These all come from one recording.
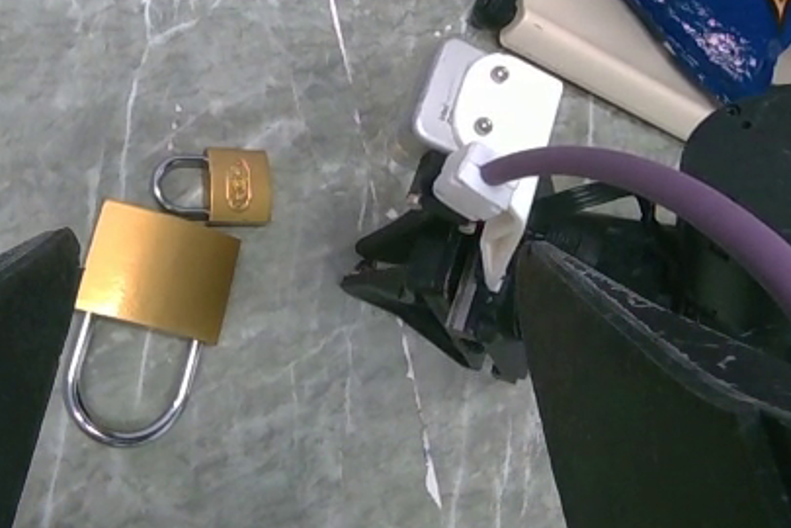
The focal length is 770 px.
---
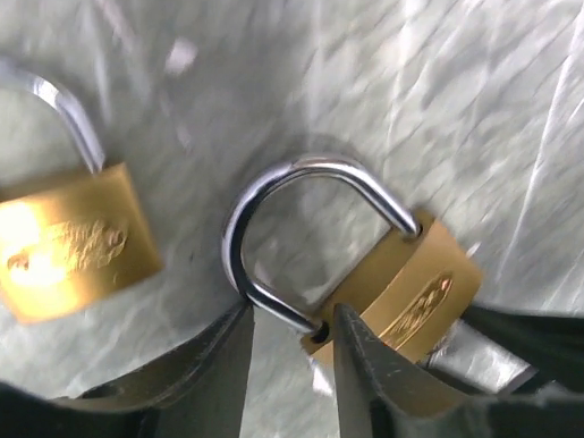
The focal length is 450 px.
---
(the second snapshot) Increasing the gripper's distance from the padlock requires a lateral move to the left.
